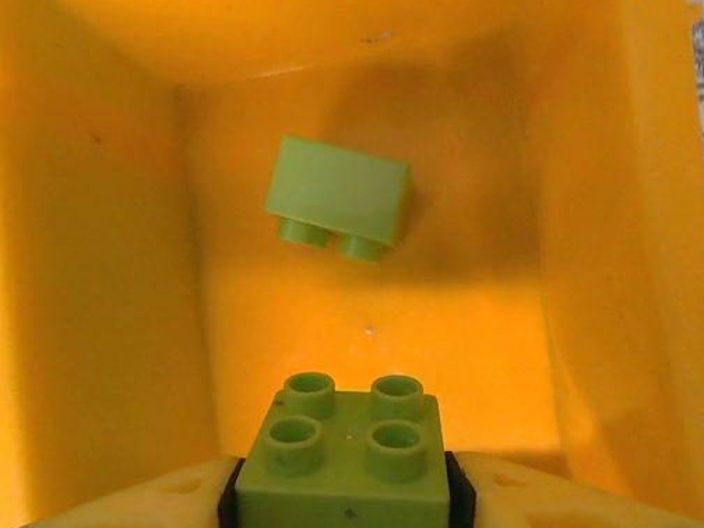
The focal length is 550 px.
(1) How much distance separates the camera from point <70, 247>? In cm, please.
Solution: 10.7 cm
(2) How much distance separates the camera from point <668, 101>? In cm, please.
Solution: 7.7 cm
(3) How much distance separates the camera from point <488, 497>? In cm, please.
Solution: 7.3 cm
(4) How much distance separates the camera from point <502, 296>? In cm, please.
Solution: 15.2 cm
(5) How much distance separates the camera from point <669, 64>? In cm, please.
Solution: 7.7 cm
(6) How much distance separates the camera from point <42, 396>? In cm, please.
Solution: 9.5 cm
